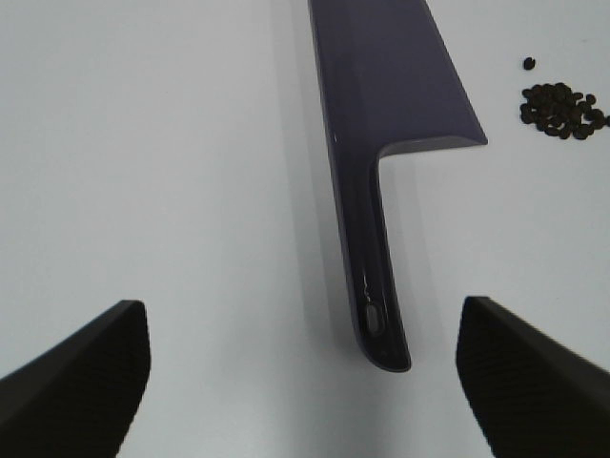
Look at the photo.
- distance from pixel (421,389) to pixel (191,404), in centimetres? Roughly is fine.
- Somewhere around 14 centimetres.
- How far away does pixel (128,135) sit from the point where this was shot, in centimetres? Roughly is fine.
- About 33 centimetres from the camera.
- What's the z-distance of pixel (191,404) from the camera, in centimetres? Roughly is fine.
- It's roughly 29 centimetres from the lens.
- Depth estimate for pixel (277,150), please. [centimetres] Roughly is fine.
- 33 centimetres or so.
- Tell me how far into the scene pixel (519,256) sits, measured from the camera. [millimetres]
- It's roughly 323 millimetres from the lens.
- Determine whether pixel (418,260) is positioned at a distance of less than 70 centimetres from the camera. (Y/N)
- Y
